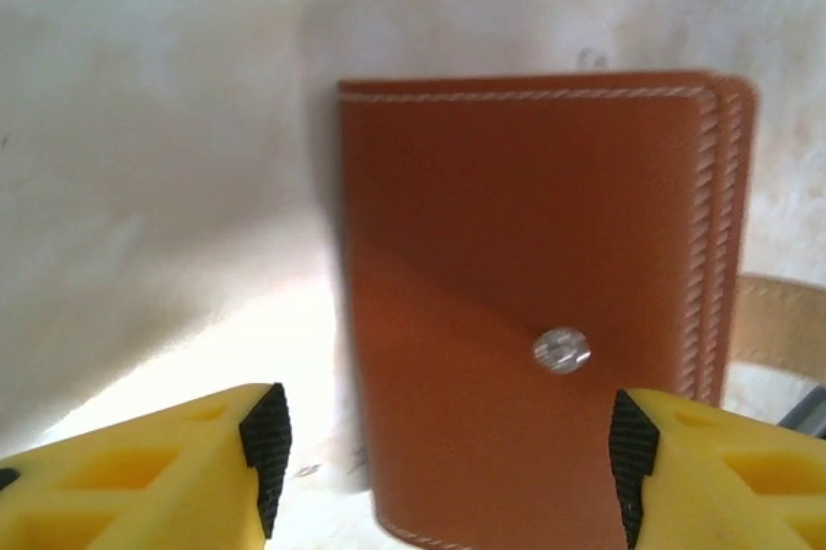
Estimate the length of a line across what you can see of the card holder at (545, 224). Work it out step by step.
Physical size ~ 7.8 cm
Opposite edges: (352, 317), (732, 308)
Apparent size = sqrt((732 - 352)**2 + (317 - 308)**2) = 380 px
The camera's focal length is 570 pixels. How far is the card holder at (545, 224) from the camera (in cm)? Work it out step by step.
Depth = focal length * physical size / apparent size = 570 * 7.8 / 380 = 11.7 cm
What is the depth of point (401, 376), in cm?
12.4
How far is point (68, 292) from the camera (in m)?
0.095
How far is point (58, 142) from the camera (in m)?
0.091
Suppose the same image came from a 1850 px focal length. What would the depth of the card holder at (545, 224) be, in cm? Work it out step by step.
Depth = focal length * physical size / apparent size = 1850 * 7.8 / 380 = 38.0 cm
